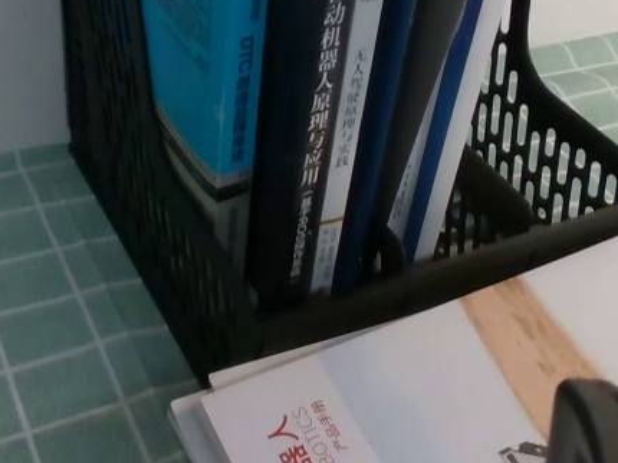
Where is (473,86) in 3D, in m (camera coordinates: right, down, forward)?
(0.072, -0.064, 0.386)

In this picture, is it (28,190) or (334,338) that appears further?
(28,190)

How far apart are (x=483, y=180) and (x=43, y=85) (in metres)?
0.28

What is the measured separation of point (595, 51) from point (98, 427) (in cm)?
59.6

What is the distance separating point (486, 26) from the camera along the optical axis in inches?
14.19

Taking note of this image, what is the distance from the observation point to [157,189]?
0.45 m

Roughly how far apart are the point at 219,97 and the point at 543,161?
0.886 feet

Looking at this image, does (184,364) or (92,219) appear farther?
(92,219)

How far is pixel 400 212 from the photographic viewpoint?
437 mm

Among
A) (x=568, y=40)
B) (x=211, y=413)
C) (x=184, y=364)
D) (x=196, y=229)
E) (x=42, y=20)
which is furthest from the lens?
(x=568, y=40)

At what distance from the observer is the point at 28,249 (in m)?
0.52

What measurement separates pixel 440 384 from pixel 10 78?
33.0 centimetres

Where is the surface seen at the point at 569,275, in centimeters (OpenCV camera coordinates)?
(13.7, 2.3, 46.6)

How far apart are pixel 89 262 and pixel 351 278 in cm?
16.8

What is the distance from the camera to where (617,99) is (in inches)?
29.84

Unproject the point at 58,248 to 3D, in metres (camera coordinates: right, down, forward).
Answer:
(-0.150, 0.010, 0.522)

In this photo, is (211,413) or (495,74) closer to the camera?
(211,413)

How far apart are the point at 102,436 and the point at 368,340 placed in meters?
0.14

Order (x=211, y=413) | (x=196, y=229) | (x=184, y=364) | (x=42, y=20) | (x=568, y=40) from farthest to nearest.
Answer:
(x=568, y=40)
(x=42, y=20)
(x=184, y=364)
(x=196, y=229)
(x=211, y=413)

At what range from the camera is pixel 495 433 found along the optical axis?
1.275 ft

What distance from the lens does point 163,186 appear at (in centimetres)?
44.4

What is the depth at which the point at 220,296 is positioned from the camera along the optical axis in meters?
0.41

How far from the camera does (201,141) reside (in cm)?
39.0
